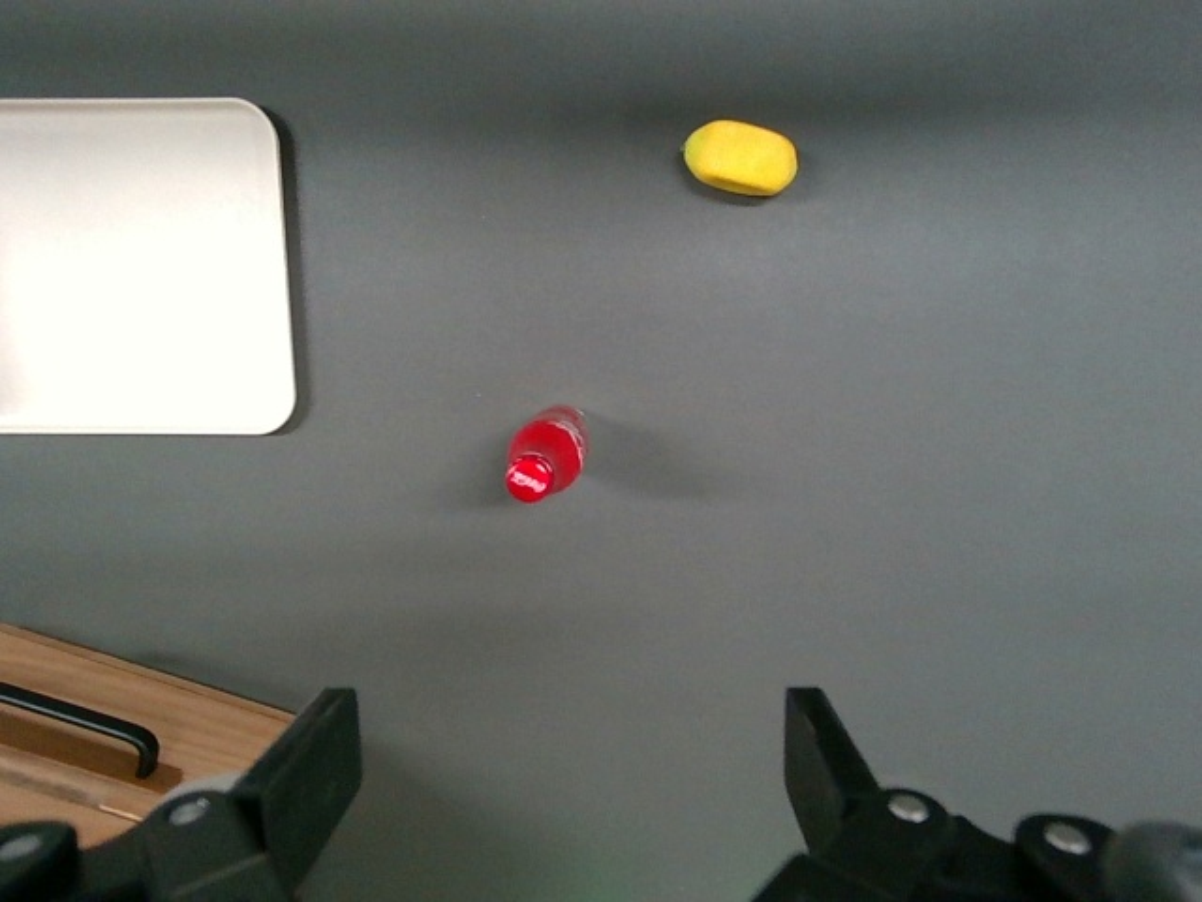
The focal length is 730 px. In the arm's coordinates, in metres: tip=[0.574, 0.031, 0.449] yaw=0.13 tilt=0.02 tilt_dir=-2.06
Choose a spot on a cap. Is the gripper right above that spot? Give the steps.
Cap: at (528, 478)
Spot straight below the gripper: (607, 435)
Error right in the picture ≈ -0.044 m
Error up in the picture ≈ -0.002 m
Picture right, in the arm's axes = (cos(yaw), sin(yaw)) = (cos(0.13), sin(0.13)) = (0.992, 0.130)
Picture up, in the arm's axes = (-sin(yaw), cos(yaw)) = (-0.130, 0.992)
Move = error right × picture right + error up × picture up = -0.044 × (0.992, 0.130) + (-0.002) × (-0.130, 0.992) = (-0.043, -0.008) m
Goal = tip + move = (0.574, 0.031) + (-0.043, -0.008) = (0.531, 0.023) m
Length of the move = √((-0.043)² + (-0.008)²) = 0.044 m
Lined up (within 0.02 m)? 0.044 ≥ 0.02, so no
